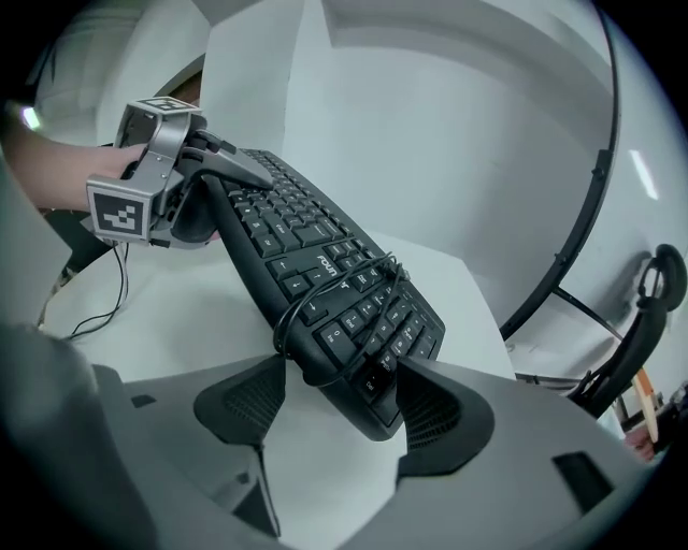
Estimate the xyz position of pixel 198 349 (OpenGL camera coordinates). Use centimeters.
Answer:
(-14.2, -7.5, -12.0)

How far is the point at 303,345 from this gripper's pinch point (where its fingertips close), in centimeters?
3.4

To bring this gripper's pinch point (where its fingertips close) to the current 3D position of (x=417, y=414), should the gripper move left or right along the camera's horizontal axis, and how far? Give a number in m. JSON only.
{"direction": "right", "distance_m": 0.053}

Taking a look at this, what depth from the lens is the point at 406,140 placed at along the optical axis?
0.39 metres

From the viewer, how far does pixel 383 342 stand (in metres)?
0.11

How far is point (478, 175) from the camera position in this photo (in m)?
0.36

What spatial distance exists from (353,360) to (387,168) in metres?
0.55

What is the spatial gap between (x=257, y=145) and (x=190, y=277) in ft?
1.27

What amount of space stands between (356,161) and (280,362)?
0.57 m

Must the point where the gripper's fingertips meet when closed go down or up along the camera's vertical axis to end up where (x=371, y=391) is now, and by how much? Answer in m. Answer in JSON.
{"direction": "down", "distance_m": 0.027}

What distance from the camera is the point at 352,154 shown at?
18.00 inches

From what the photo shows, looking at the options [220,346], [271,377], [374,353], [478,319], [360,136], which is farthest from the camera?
[360,136]

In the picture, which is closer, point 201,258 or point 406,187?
point 201,258

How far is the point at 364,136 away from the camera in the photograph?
0.42 metres

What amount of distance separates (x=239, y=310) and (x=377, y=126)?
0.59m

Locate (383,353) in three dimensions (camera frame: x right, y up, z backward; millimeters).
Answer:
(29, -56, -106)

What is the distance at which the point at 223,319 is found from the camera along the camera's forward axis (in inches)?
6.04

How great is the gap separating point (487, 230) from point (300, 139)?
65.7 cm

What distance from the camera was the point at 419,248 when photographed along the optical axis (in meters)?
0.37

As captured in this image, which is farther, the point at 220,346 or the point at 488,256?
the point at 488,256

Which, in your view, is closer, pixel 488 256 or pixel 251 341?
pixel 251 341

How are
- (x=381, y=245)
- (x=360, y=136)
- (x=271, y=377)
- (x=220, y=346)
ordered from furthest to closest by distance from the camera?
(x=360, y=136) → (x=381, y=245) → (x=220, y=346) → (x=271, y=377)

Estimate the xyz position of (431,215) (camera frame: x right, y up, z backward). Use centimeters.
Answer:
(29.8, 19.7, -48.6)

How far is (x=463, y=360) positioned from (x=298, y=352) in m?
0.20

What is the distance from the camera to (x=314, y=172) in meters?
0.47

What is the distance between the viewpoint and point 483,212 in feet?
1.36

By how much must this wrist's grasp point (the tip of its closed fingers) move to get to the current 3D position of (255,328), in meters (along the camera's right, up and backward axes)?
(-0.084, -0.004, -0.048)
